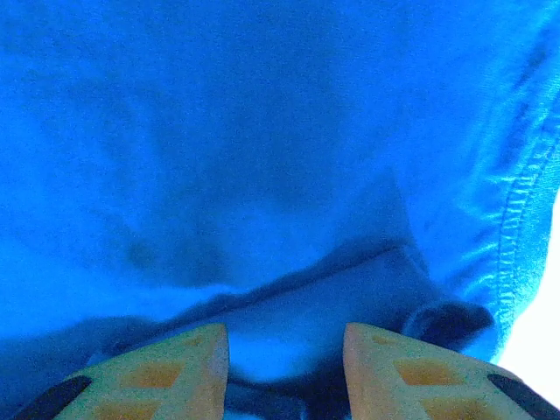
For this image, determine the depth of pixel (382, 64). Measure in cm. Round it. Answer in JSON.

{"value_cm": 9}

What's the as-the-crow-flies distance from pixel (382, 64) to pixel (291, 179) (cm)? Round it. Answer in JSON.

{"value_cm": 4}

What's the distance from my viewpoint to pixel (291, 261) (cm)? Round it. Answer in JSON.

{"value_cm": 11}

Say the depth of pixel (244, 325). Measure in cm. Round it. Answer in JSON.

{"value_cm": 11}

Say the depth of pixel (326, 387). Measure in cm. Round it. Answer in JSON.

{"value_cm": 12}

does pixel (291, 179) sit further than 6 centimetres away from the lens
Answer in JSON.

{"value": true}

